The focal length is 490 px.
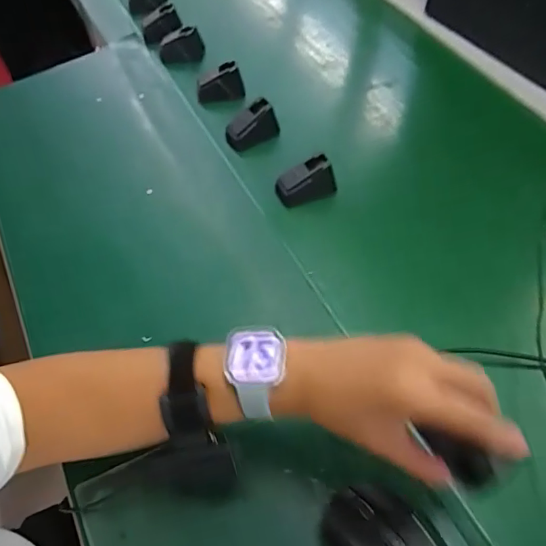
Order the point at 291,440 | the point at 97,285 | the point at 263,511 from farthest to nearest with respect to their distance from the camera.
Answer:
1. the point at 97,285
2. the point at 263,511
3. the point at 291,440

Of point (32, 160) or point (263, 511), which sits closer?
point (263, 511)

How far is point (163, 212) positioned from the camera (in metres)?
0.679

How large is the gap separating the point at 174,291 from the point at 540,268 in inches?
17.88

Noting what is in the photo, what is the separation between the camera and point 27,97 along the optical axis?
0.761 meters

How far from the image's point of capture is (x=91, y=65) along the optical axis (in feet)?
2.589

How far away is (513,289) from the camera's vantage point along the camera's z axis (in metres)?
0.620

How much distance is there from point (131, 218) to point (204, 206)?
102mm

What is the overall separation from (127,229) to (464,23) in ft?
2.158

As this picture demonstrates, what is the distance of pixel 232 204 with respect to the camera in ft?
2.228

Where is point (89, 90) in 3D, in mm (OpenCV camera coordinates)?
(-278, -268, 752)

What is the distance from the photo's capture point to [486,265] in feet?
2.144

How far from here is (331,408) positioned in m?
0.338

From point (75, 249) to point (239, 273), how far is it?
22.9 cm

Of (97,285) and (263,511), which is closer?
(263,511)

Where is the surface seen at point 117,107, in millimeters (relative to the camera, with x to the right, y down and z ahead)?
(-230, -235, 730)

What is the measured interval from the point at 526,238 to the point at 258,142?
35.1 cm

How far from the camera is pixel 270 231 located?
68.0cm

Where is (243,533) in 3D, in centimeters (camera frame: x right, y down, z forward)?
(-3.7, 32.7, 57.1)

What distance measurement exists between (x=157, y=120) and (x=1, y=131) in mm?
238

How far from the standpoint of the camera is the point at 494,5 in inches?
34.70

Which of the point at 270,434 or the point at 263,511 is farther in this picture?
the point at 263,511

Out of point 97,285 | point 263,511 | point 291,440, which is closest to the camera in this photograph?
point 291,440
